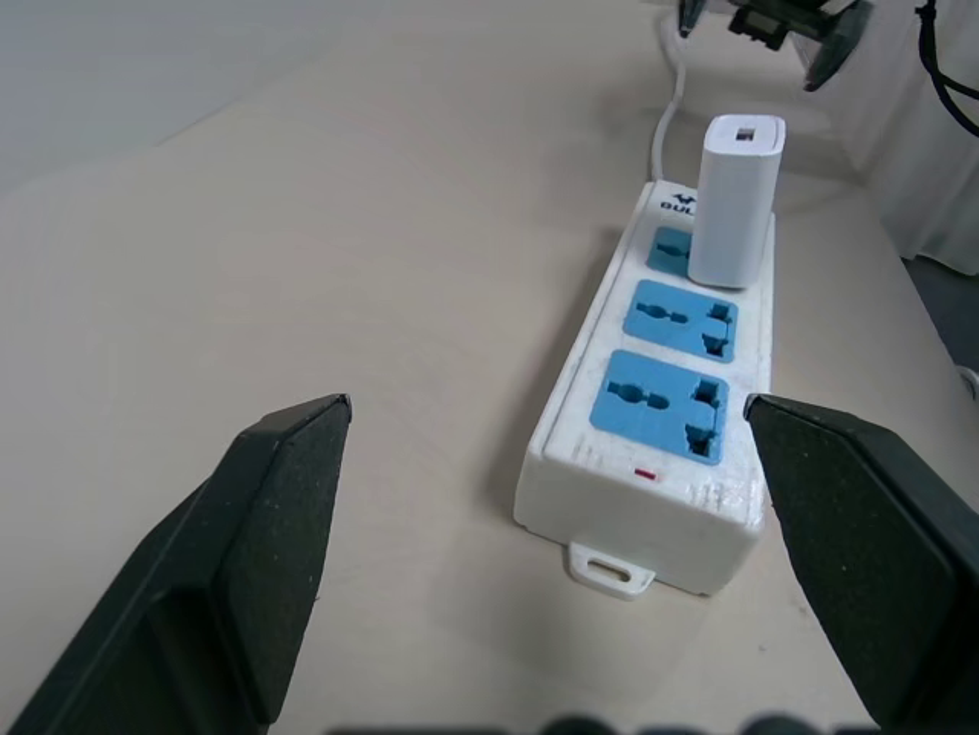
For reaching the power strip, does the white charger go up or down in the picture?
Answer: down
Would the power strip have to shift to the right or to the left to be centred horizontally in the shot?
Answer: left
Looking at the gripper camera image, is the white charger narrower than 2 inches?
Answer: Yes.
